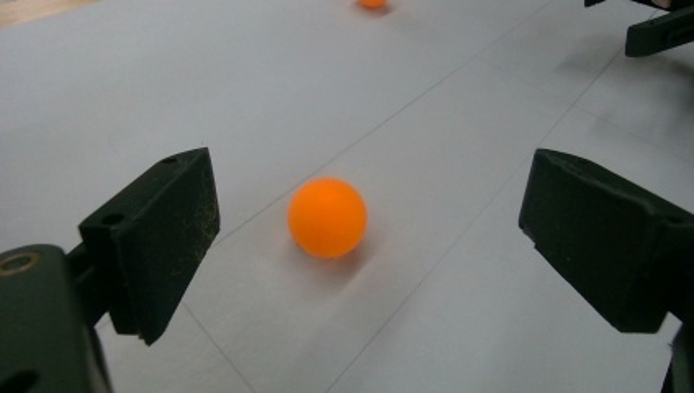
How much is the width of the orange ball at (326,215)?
37 mm.
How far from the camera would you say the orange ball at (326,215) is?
164 mm.
